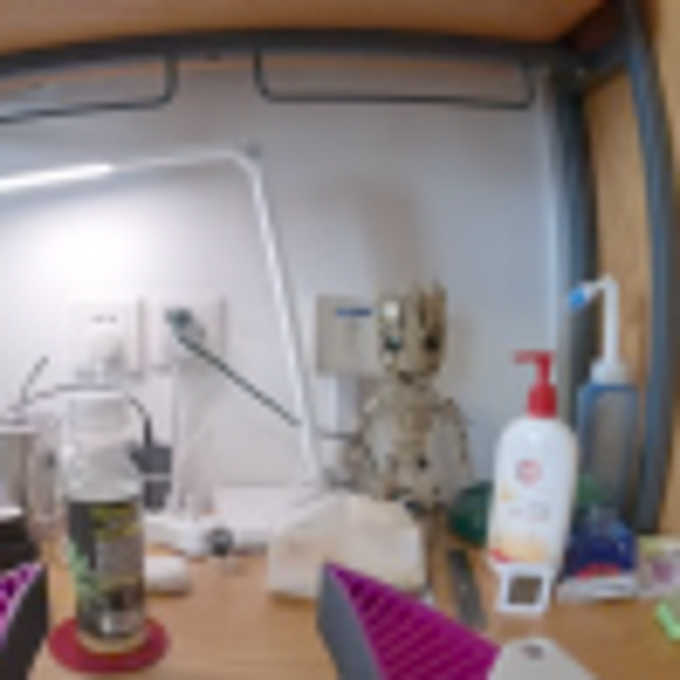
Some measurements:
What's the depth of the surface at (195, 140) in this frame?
664 millimetres

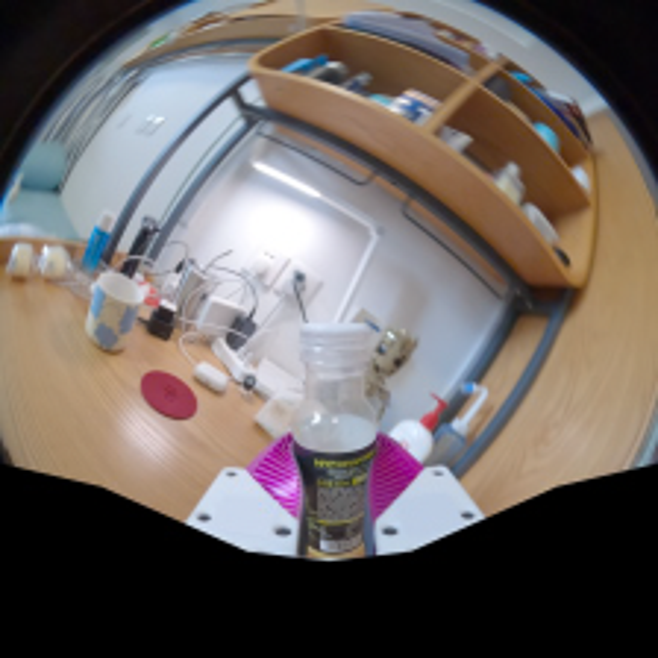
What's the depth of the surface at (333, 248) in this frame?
578 millimetres

